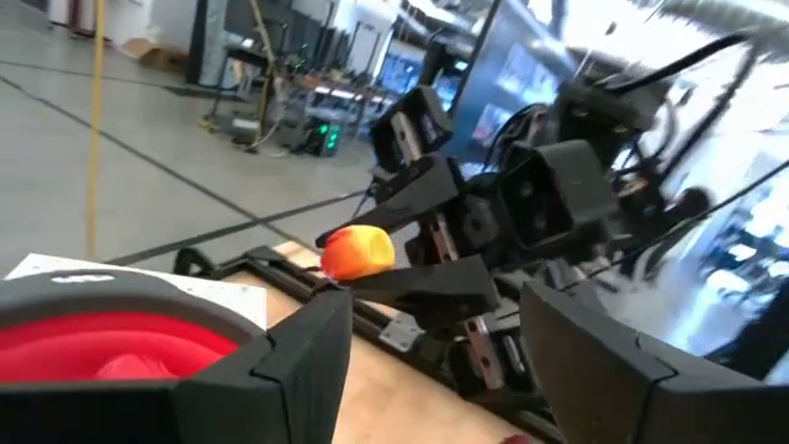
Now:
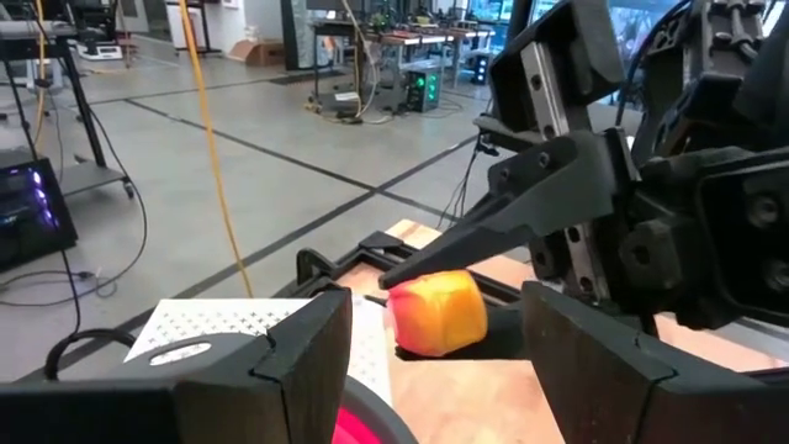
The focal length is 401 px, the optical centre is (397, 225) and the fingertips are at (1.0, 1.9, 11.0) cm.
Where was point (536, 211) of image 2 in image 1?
[413, 197]
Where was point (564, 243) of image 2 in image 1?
[430, 234]
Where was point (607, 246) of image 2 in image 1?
[455, 227]
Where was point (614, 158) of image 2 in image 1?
[452, 171]
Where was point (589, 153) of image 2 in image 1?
[439, 164]
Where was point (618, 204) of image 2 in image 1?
[458, 194]
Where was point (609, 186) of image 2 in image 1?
[452, 184]
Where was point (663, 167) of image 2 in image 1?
[480, 180]
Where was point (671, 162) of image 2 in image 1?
[483, 178]
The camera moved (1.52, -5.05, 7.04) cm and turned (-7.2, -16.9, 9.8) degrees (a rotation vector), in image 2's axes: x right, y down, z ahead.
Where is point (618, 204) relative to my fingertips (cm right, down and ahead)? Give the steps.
Match in image 1: (458, 194)
Lens distortion: small
Without the rotation = (458, 194) rotated by (7.2, 16.9, -9.8) degrees = (579, 115)
Disparity in y = 115 - 204 = -89 px
Pixels from centre = 115 - 225 = -110 px
Depth = (focal length × move down - pixels from centre × move ahead) / disparity = (401 × (-5.05) - (-110) × 7.04) / (-89) = (-2025.05 - (-774.4)) / (-89) = -1250.65 / (-89) = 14.1 cm
Right of the camera = (x - centre x) × depth / focal length = (618 - 397) × 14.1 / 401 = 7.8 cm
Down from the camera = (y - centre y) × depth / focal length = (204 - 225) × 14.1 / 401 = -0.7 cm
Offset = (right, down, depth) - fingertips = (7.8, -0.7, 14.1) - (1.0, 1.9, 11.0) = (6.8, -2.6, 3.1) cm
Would the fingertips close on that exact spot? no
